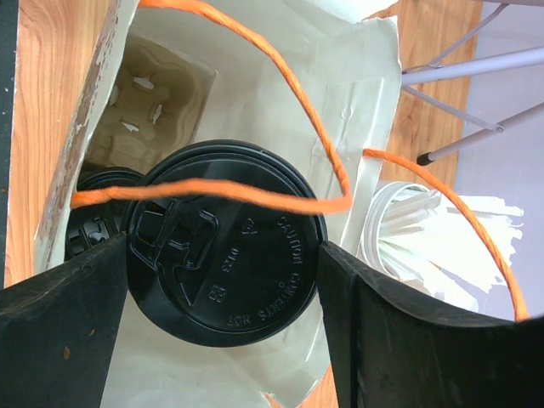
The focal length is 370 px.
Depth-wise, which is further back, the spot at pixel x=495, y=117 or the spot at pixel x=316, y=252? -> spot at pixel x=495, y=117
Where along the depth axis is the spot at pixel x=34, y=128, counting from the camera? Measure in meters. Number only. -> 0.321
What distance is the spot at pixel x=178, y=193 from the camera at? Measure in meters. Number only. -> 0.135
